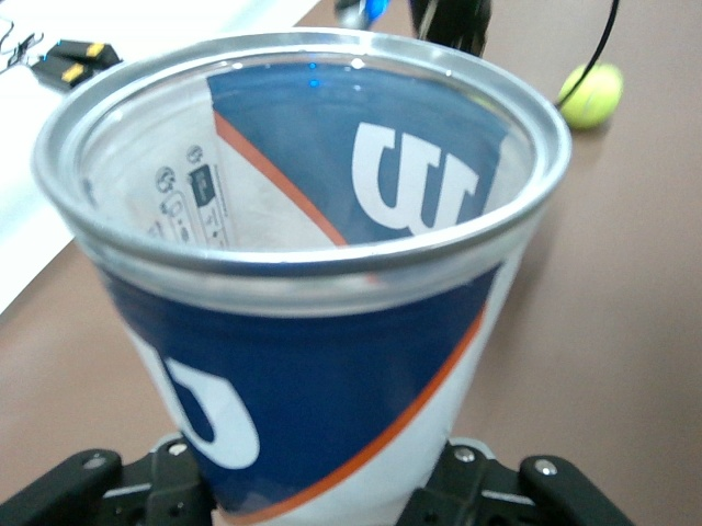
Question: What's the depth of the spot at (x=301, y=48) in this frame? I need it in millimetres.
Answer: 126

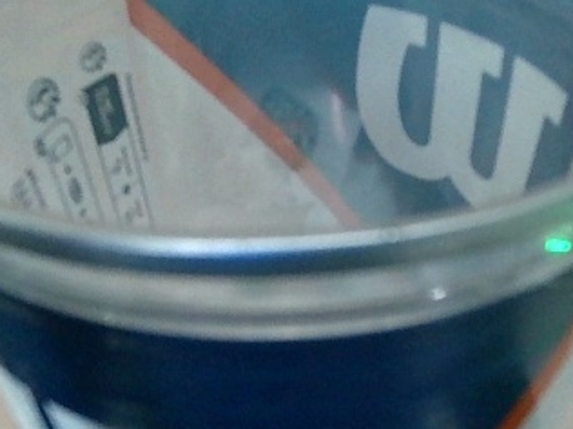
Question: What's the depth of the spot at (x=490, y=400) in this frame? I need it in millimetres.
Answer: 90

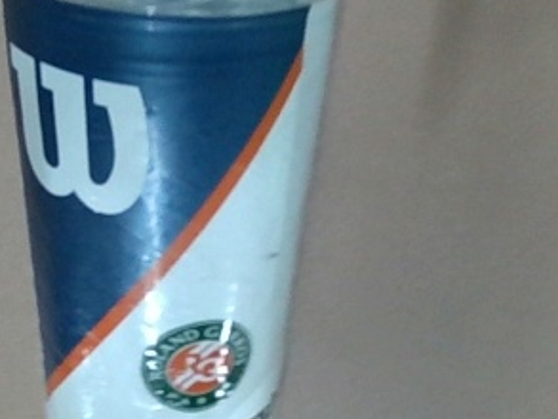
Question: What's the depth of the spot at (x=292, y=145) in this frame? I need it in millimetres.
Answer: 159

